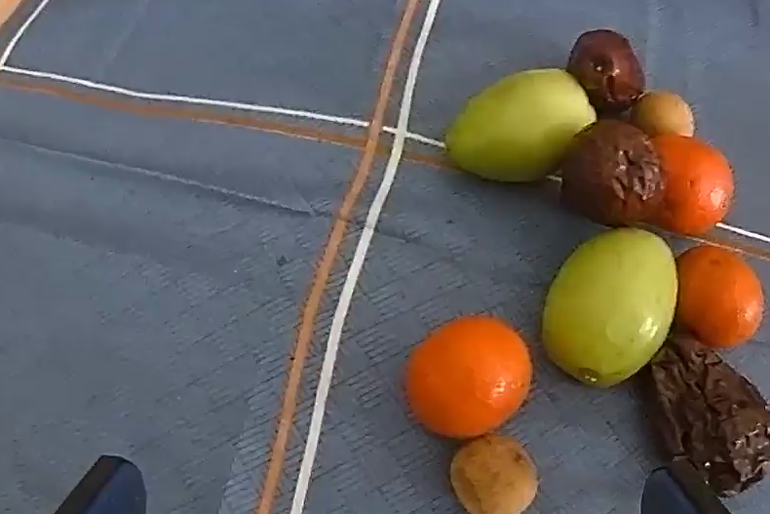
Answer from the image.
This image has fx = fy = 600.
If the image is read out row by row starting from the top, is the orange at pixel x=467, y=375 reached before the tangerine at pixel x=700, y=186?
no
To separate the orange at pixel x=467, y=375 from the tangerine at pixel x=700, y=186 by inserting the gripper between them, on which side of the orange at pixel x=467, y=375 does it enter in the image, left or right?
right
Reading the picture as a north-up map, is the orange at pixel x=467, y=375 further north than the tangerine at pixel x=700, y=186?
no
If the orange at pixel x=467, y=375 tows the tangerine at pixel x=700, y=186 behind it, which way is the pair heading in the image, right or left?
left
